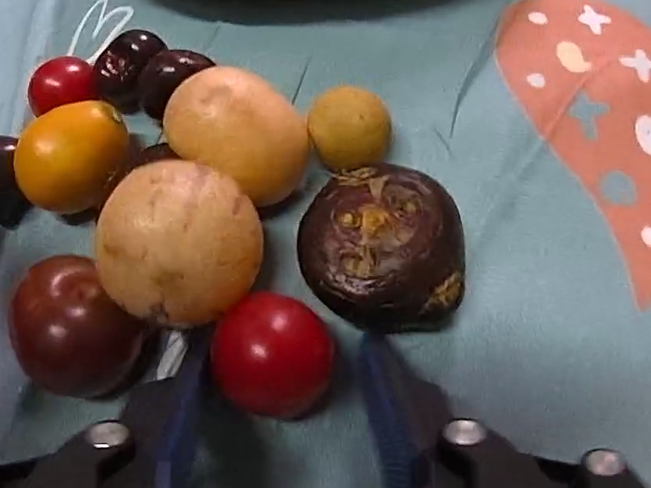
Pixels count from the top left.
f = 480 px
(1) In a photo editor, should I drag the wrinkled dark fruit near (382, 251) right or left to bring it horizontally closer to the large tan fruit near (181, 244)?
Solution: left
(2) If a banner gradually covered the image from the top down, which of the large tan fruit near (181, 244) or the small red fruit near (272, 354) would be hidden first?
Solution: the large tan fruit
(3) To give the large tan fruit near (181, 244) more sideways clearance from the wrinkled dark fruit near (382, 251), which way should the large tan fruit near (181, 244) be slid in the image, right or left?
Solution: left
